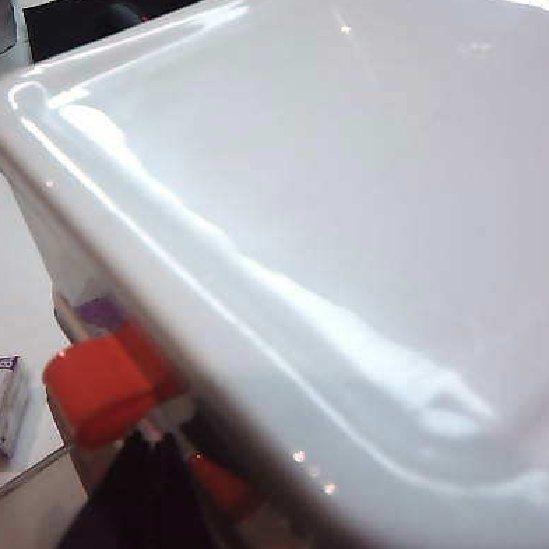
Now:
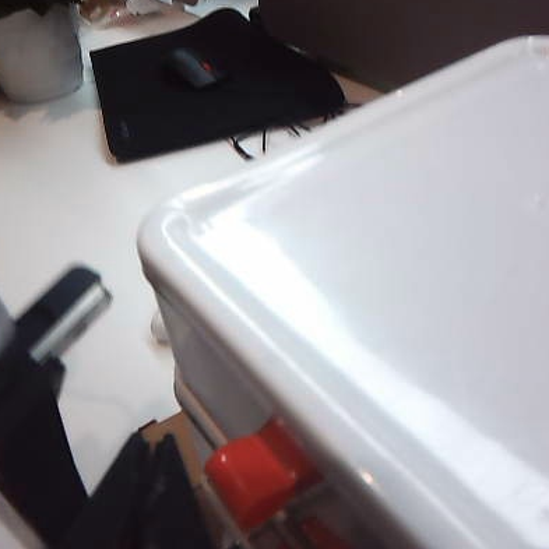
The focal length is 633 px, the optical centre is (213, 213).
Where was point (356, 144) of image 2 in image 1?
[264, 6]
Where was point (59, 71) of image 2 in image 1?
out of view
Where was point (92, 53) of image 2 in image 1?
[26, 11]
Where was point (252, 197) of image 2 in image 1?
[129, 65]
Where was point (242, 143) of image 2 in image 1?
hidden
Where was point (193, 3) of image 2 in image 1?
out of view
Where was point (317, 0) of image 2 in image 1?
out of view
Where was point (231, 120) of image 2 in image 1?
hidden
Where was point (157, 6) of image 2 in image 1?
out of view
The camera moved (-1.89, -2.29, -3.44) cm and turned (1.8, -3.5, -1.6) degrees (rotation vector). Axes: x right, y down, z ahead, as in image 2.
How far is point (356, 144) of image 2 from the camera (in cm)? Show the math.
In image 1: (264, 6)
Lens distortion: small
With the camera's turn undone = (264, 6) rotated by (-1.8, 3.5, 1.6) degrees = (308, 28)
Disparity in y = 28 − 144 = -116 px
Pixels from centre = 28 − 213 = -185 px
Depth = (focal length × move down − pixels from centre × move ahead) / disparity = (633 × (-2.29) − (-185) × (-3.44)) / (-116) = (-1449.57 − 636.4) / (-116) = -2085.97 / (-116) = 18.0 cm
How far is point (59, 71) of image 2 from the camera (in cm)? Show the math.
In image 1: out of view, so can't triangulate
Depth ≈ 91.2 cm
